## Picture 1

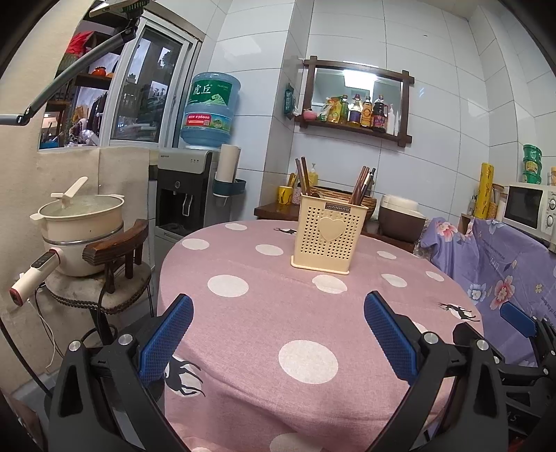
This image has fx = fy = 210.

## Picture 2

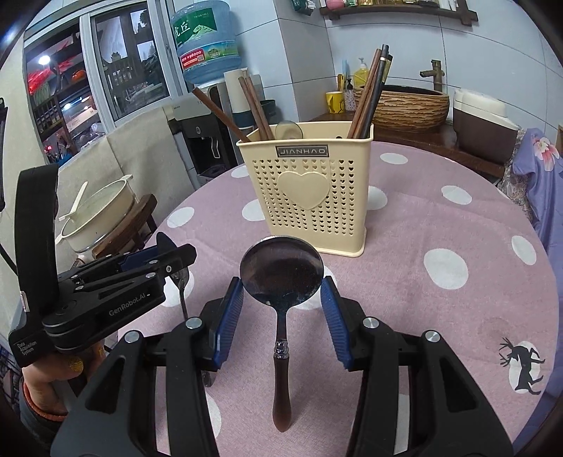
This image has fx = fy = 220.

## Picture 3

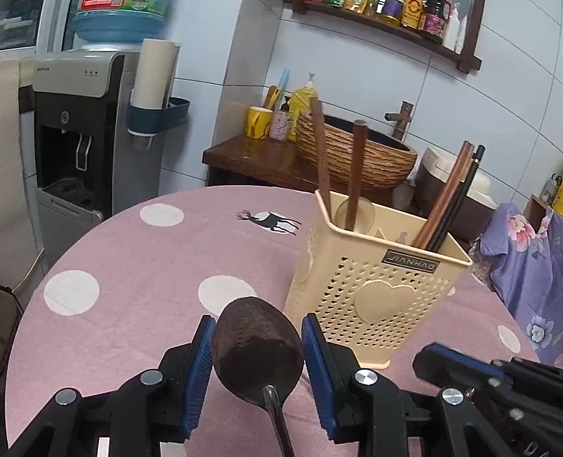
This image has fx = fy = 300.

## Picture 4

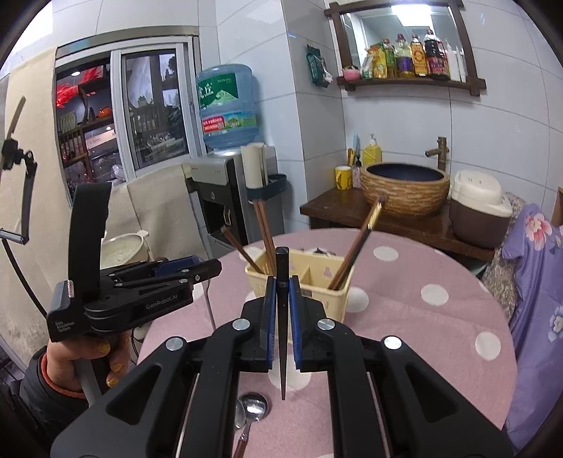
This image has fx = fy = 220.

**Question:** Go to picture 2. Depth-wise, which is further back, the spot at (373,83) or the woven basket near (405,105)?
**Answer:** The woven basket near (405,105), by depth.

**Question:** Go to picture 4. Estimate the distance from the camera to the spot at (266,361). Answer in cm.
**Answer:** Maybe 6.1cm.

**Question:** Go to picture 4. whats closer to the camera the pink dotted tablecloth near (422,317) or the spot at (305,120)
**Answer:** Should be the pink dotted tablecloth near (422,317).

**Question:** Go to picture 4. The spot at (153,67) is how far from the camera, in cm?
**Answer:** 76.6cm, roughly.

